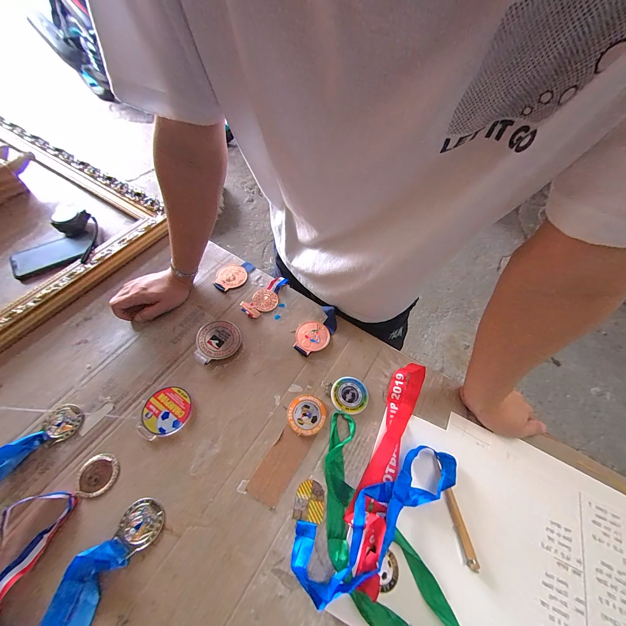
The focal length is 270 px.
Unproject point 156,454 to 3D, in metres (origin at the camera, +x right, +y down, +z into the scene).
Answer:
(-0.228, 0.206, 0.387)

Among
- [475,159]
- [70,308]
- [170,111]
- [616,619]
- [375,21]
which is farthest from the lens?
[70,308]

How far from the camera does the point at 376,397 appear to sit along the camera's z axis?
1.452 ft

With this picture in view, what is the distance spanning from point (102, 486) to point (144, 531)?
0.086 meters

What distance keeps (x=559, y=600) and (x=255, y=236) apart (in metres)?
1.751

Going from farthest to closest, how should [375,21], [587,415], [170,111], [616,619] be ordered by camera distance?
[587,415]
[616,619]
[170,111]
[375,21]

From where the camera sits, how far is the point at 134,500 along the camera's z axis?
1.164 feet

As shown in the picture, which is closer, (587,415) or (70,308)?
(70,308)

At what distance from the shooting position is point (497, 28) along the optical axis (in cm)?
13.8

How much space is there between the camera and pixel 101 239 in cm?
60.6

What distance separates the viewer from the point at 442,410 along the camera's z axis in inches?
17.29

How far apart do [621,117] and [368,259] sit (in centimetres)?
22.2

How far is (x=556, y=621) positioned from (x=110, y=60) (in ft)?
2.448

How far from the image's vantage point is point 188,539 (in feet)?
1.116

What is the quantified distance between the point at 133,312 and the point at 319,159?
0.435 metres

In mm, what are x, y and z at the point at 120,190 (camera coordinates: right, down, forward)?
(-476, -301, 654)

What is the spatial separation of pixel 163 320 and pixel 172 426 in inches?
7.59

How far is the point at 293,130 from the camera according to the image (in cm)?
24.2

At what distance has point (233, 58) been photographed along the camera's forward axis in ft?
0.692

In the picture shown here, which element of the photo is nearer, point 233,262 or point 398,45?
point 398,45

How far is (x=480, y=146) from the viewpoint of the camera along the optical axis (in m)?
0.203

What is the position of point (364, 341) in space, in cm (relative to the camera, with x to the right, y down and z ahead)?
(9.7, 5.4, 50.5)
